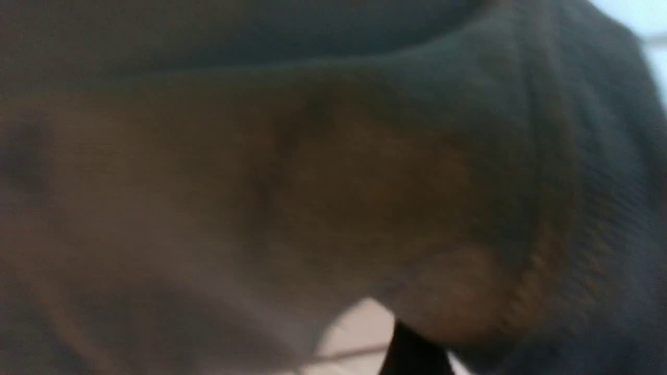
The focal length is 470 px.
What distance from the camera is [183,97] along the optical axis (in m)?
0.110

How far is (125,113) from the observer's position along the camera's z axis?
0.111m

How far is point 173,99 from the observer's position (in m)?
0.110

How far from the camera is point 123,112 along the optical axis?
11.1 cm

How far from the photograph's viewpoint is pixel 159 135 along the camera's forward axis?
112mm

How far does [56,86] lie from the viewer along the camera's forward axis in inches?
4.39

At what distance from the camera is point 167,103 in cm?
11.0

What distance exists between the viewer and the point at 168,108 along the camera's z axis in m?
0.110

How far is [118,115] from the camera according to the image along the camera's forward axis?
11.1 centimetres
